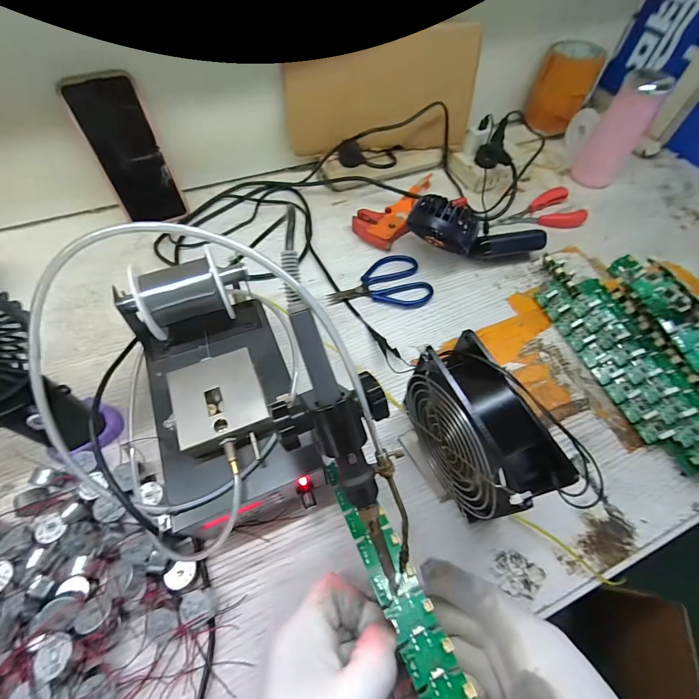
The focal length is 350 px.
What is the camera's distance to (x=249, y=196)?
1.755ft

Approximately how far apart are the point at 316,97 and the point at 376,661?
728 millimetres

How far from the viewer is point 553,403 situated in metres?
0.37

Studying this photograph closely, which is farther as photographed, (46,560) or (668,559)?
(668,559)

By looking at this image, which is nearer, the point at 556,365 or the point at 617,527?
the point at 617,527

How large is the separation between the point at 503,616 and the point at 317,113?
2.344 feet

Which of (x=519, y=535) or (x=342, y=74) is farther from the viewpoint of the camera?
(x=342, y=74)

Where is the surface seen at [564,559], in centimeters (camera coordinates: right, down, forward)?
(18.0, 17.6, 29.6)

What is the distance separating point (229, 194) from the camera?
534 millimetres

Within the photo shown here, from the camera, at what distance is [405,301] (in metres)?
0.43

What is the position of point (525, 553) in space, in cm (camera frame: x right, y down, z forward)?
(14.9, 17.2, 29.9)

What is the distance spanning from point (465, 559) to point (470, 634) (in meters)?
0.06

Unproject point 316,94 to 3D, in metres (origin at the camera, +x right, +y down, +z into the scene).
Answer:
(-0.056, -0.431, 0.597)

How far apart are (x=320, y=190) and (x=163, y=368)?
1.206 ft

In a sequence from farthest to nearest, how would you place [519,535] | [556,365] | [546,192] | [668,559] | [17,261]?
[668,559], [546,192], [17,261], [556,365], [519,535]

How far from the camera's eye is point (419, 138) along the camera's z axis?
53.2 centimetres

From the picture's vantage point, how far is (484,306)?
0.43 metres

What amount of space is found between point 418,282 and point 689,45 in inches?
22.26

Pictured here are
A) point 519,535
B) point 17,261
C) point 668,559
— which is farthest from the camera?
point 668,559

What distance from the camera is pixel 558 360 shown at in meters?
0.40

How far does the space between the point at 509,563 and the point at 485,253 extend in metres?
0.33

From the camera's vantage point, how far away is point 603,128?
50.7 centimetres

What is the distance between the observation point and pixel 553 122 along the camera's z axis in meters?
0.60
